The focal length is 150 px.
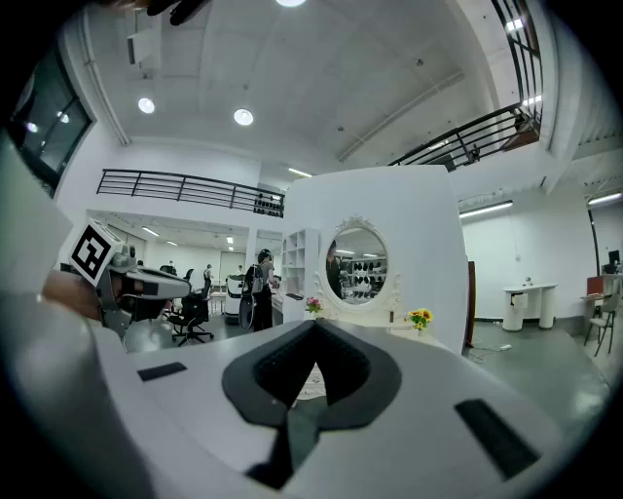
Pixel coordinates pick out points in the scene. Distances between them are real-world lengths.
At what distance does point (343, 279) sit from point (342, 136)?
16.838 feet

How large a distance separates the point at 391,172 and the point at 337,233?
0.93 m

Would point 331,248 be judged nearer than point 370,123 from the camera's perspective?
Yes

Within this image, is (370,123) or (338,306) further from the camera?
(370,123)

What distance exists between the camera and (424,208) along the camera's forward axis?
981 millimetres

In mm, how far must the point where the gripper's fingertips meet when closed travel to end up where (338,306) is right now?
965

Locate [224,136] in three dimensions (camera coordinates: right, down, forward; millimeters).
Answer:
(-2638, -3273, 3325)

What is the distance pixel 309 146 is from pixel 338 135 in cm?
105.8

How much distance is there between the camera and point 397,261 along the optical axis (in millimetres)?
1001

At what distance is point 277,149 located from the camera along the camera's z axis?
4298 mm

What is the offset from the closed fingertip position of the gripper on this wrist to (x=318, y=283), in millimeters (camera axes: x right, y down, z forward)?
(41, 197, 933)

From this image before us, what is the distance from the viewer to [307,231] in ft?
7.60

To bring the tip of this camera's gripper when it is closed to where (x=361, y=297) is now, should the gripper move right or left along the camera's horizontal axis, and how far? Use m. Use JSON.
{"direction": "right", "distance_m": 0.361}

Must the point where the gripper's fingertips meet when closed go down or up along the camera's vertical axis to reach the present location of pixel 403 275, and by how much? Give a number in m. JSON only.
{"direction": "down", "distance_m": 0.141}

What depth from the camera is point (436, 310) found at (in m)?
0.80

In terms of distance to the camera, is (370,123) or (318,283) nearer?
(318,283)

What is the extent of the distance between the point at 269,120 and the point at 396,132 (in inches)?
158.76

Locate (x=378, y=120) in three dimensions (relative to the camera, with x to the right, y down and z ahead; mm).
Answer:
(2030, -4057, 3585)

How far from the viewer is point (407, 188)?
3.671ft

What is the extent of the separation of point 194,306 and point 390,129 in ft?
21.84

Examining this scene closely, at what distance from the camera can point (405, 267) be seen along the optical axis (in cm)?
96.1

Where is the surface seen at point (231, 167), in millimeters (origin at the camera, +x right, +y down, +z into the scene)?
(-2483, -2429, 3750)

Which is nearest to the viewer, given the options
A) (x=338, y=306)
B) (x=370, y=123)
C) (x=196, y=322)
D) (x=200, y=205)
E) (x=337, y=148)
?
(x=338, y=306)

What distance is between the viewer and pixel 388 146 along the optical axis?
14.289 feet

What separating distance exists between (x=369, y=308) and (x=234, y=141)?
17.360 ft

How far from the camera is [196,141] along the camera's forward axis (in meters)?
3.07

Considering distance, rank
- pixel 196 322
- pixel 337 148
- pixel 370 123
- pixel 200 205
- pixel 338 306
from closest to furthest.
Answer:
pixel 338 306, pixel 196 322, pixel 200 205, pixel 370 123, pixel 337 148
